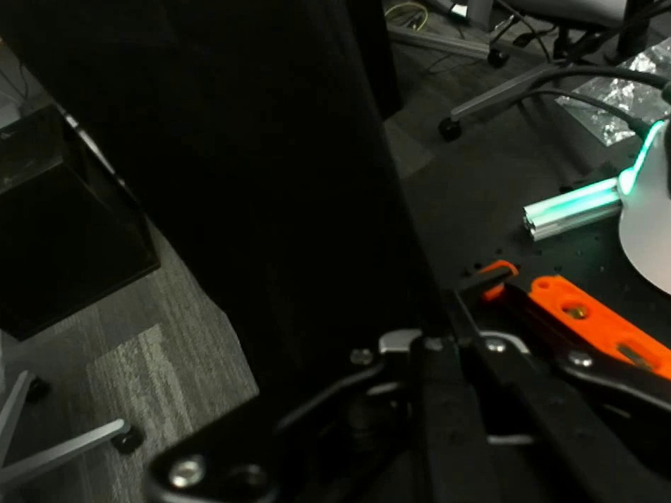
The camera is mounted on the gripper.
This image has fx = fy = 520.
Is the point at [574, 341] nearer to the point the photo was taken from than the point at [124, 449]?
(A) Yes
(B) No
=> (A)
Depth to the point at [45, 377], please.
(A) 1.59 m
(B) 0.75 m
=> (A)
Which one is more in the foreground, the point at [558, 286] or the point at [520, 480]?
(A) the point at [520, 480]
(B) the point at [558, 286]
=> (A)
How far does the point at [558, 286] sit from the point at [574, 341]?
(A) 0.03 m
(B) 0.05 m
(C) 0.07 m
(D) 0.04 m
=> (B)
How far back from the lens is the point at [387, 114]?
(A) 8.73 m
(B) 1.88 m
(C) 0.87 m
(D) 4.05 m
=> (B)
If I'm looking through this camera, how far away is the point at [87, 354]?
(A) 0.82 m
(B) 0.42 m
(C) 3.12 m
(D) 1.60 m
=> (D)
